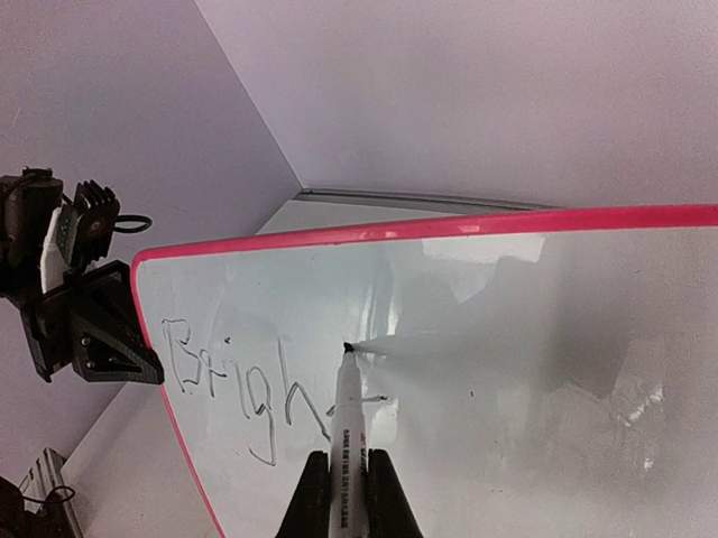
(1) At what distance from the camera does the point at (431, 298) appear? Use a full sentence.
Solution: The distance between the lens and the point at (431, 298) is 12.5 cm.
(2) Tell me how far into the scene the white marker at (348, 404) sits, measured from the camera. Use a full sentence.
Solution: Seen from the camera, the white marker at (348, 404) lies at a depth of 10.8 cm.
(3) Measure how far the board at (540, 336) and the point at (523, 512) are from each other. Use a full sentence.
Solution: The distance separating the board at (540, 336) and the point at (523, 512) is roughly 8.0 cm.
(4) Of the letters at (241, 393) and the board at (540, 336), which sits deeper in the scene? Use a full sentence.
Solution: Out of the letters at (241, 393) and the board at (540, 336), the one further from the camera is the letters.
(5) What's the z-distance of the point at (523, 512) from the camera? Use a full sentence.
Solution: The point at (523, 512) has a depth from the camera of 12.5 cm.
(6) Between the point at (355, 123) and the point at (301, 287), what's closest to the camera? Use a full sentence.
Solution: Weighing the point at (355, 123) against the point at (301, 287) for camera distance, the nearer is the point at (301, 287).
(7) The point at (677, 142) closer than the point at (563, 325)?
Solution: No
